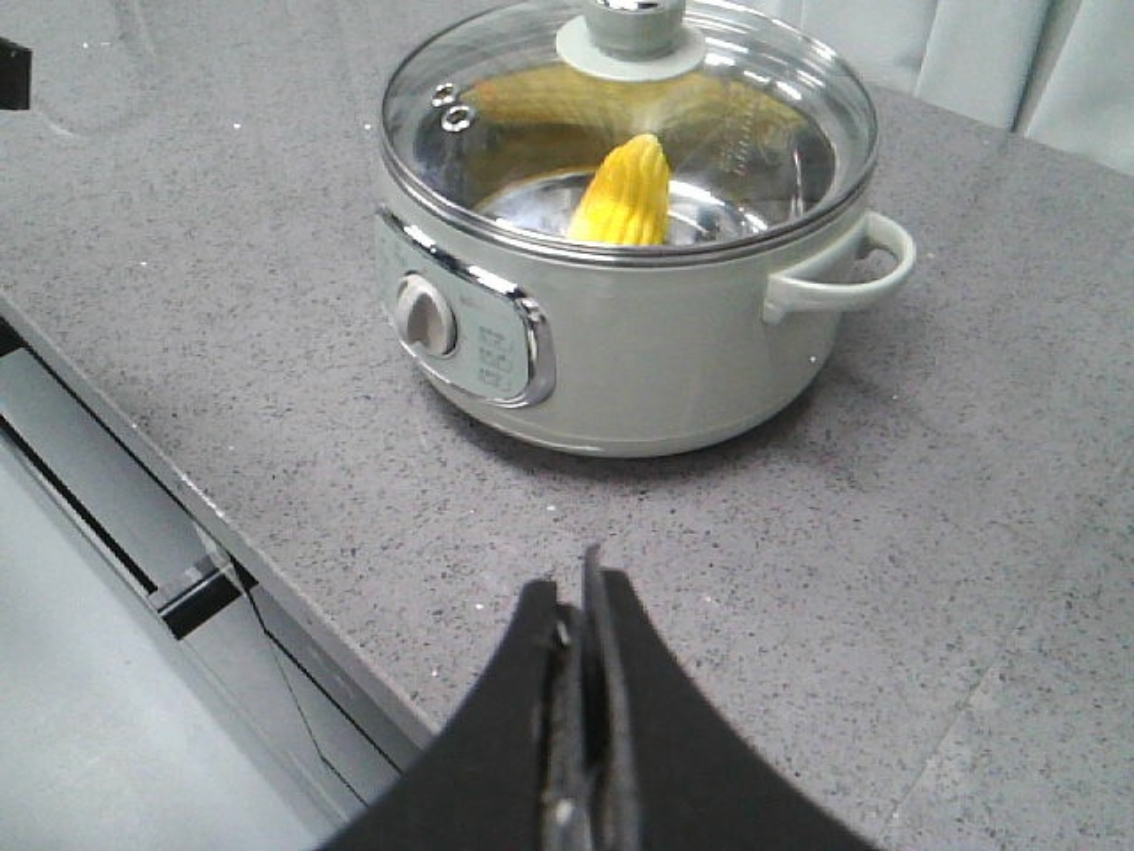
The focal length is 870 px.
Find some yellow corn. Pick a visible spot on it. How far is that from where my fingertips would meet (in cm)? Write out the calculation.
Where the fingertips would meet: at (583, 644), depth ≈ 11.7 cm
Yellow corn: at (624, 208), depth ≈ 44.5 cm
Forward = object depth - fingertip depth = 44.5 - 11.7 = 32.8 cm
Right of the fingertips ≈ 2.9 cm
Down from the fingertips ≈ -13.2 cm
Total distance = √(forward² + right² + down²) = √(32.8² + 2.9² + (-13.2)²) = 35.5 cm
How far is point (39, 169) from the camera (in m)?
0.634
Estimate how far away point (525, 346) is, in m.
0.367
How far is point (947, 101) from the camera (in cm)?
71.1
